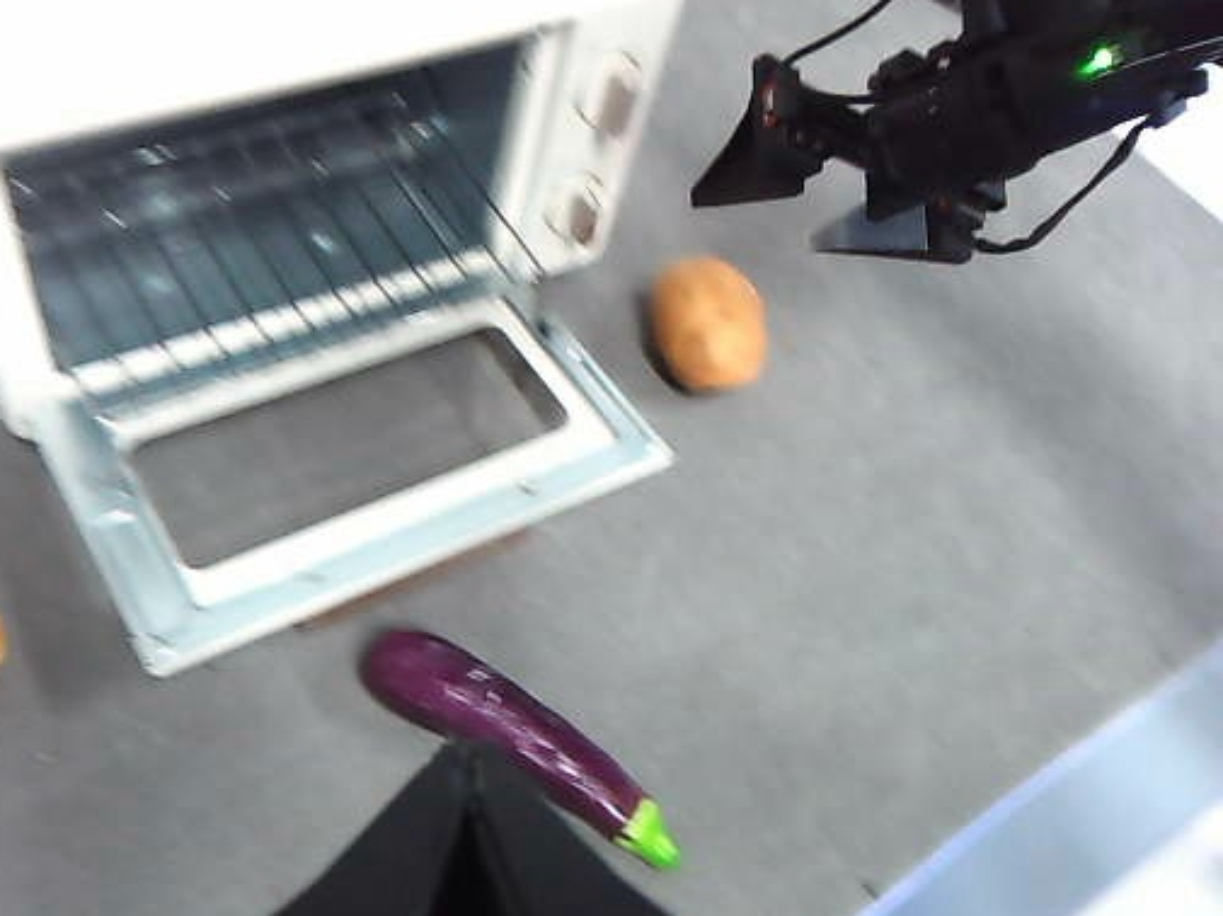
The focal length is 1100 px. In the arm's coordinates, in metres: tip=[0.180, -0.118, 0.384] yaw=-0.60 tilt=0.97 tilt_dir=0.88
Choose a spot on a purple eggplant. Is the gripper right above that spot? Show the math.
Purple eggplant: pixel (509, 733)
Going straight down, the gripper lands: below the picture
Error right in the picture ≈ 0.063 m
Error up in the picture ≈ 0.174 m
Picture right, in the arm's axes = (cos(yaw), sin(yaw)) = (cos(-0.60), sin(-0.60)) = (0.825, -0.565)
Picture up, in the arm's axes = (-sin(yaw), cos(yaw)) = (0.565, 0.825)
Move = error right × picture right + error up × picture up = 0.063 × (0.825, -0.565) + 0.174 × (0.565, 0.825) = (0.150, 0.108) m
Target = tip + move = (0.180, -0.118) + (0.150, 0.108) = (0.330, -0.010) m
Length of the move = √(0.150² + 0.108²) = 0.185 m
Lined up (within 0.02 m)? 0.185 ≥ 0.02, so no
